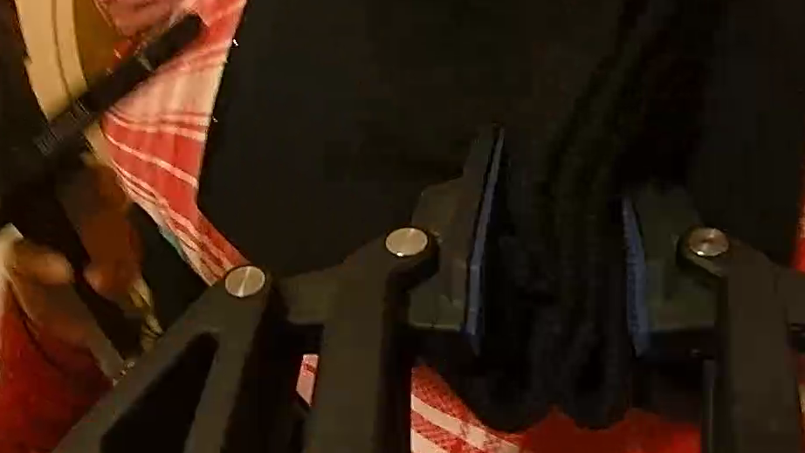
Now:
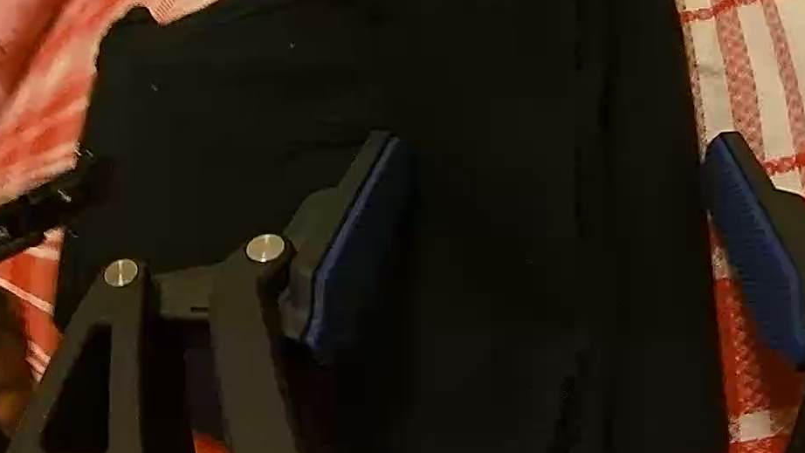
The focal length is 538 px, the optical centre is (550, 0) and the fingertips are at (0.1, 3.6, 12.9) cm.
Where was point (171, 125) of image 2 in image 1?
[314, 25]
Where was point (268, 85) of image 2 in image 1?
out of view
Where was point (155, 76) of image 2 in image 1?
out of view
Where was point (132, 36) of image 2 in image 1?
out of view
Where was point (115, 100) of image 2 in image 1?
[268, 0]
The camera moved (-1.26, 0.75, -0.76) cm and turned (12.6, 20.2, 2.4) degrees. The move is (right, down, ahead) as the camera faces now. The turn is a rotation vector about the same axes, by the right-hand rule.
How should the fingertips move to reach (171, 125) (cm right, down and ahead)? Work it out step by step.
Match in image 1: (314, 25)
Lens distortion: too large to triangulate
Estimated depth ~ 15.7 cm
Right of the camera ~ -13.9 cm
Down from the camera ~ 4.6 cm
From the fingertips = (right, down, depth) - fingertips = (-13.9, 4.6, 15.7) - (0.1, 3.6, 12.9) = (-14.0, 1.0, 2.8) cm
Between the fingers? no
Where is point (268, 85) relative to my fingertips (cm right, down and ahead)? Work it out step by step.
Match in image 1: out of view, so can't triangulate
Estimated depth ~ 15.2 cm
Right of the camera ~ -8.9 cm
Down from the camera ~ 2.7 cm
From the fingertips = (right, down, depth) - fingertips = (-8.9, 2.7, 15.2) - (0.1, 3.6, 12.9) = (-9.0, -0.9, 2.3) cm
Between the fingers? no
